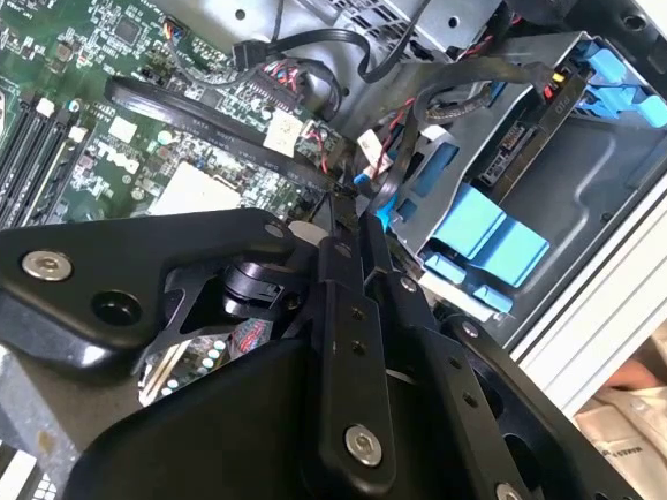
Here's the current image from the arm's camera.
How much distance separates the camera from the point at (x=242, y=78)? Round it. -> About 28 cm.
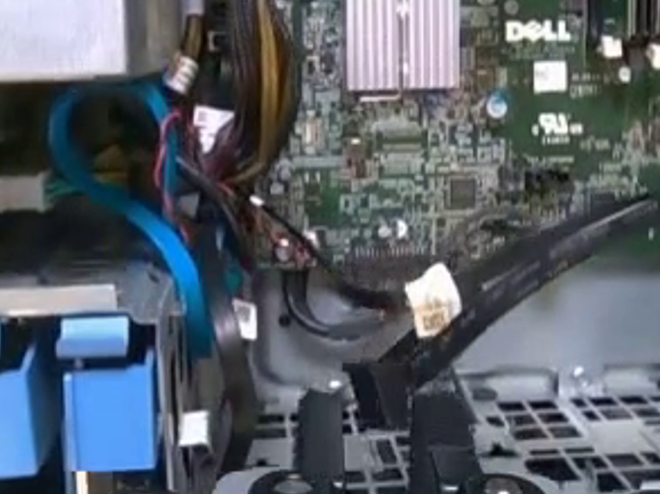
How much distance separates the camera from the point at (x=318, y=73)? Round it. -> About 34 cm.
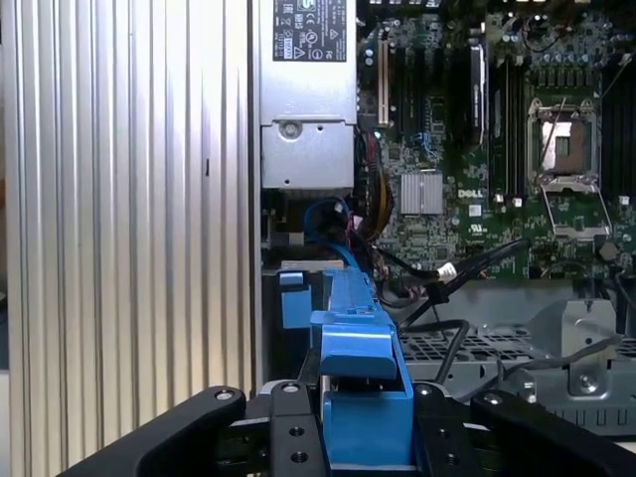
How much distance separates the camera from the point at (x=365, y=201)? Round it. -> About 38 cm.
